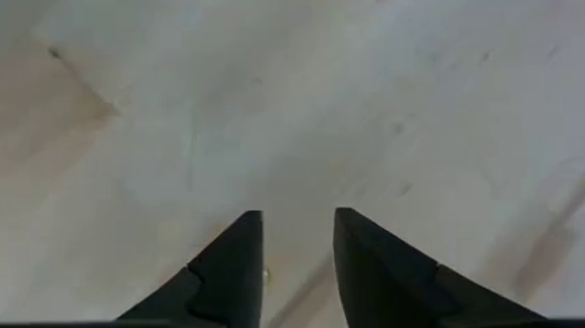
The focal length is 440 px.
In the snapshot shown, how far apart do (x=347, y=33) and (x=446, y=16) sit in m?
0.038

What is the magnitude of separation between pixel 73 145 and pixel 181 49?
5.0 centimetres

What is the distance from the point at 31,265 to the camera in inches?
5.67

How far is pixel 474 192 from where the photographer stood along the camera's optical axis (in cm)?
16.3

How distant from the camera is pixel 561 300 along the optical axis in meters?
0.165

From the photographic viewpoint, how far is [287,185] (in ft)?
0.511

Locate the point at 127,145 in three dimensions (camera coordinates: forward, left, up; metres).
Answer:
(0.150, 0.057, 0.007)

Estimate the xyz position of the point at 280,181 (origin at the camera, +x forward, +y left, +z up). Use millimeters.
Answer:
(155, 5, -6)

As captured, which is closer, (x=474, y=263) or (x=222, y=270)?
(x=222, y=270)

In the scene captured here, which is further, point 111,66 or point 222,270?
point 111,66

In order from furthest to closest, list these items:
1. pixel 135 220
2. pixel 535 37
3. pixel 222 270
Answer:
pixel 535 37 > pixel 135 220 > pixel 222 270

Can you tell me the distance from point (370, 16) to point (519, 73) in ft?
0.195

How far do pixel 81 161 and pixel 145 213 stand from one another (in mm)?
29

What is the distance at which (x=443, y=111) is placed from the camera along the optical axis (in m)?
0.164

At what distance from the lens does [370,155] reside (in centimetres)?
16.0

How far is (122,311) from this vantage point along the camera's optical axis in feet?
0.482

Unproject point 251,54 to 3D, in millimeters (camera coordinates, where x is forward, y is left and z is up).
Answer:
(157, 15, 39)

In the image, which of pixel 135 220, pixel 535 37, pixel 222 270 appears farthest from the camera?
pixel 535 37

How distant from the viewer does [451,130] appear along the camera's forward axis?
16.4cm

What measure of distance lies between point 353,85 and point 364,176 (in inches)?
1.29

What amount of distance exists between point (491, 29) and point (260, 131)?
3.72 inches

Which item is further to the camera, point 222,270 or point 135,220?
point 135,220

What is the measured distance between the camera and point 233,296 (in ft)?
0.214
